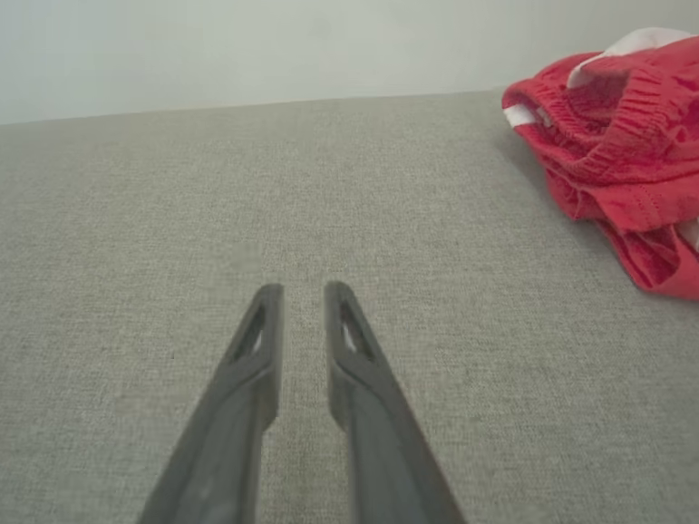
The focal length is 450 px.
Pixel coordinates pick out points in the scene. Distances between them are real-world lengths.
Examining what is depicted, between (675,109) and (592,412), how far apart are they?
0.128 metres

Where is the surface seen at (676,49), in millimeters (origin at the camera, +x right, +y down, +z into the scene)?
(161, -105, 229)

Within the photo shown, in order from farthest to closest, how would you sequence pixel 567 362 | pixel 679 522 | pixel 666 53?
pixel 666 53
pixel 567 362
pixel 679 522

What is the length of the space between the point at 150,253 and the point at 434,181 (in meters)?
0.168

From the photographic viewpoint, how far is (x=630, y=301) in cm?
19.6

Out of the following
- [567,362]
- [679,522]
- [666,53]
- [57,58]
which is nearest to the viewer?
[679,522]

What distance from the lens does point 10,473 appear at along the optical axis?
5.73 inches

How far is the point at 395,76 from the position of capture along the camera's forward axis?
574 millimetres

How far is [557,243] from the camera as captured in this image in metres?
0.226

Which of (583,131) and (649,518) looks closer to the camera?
(649,518)

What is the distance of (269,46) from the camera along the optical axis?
55.0 centimetres

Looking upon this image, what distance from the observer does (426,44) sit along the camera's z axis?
1.816 ft

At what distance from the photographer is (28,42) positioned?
53.5 cm

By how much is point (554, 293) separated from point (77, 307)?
8.60 inches

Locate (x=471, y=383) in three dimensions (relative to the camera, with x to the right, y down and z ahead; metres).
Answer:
(0.046, 0.046, 0.169)

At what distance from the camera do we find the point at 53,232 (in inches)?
9.63

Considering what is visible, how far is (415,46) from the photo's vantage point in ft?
1.819

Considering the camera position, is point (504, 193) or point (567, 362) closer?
point (567, 362)

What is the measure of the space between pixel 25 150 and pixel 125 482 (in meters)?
0.320

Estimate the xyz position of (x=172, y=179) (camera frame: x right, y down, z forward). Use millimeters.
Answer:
(-116, -54, 288)

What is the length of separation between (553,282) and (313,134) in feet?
0.676

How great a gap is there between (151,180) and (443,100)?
0.817 feet

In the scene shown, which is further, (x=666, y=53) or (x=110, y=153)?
(x=110, y=153)
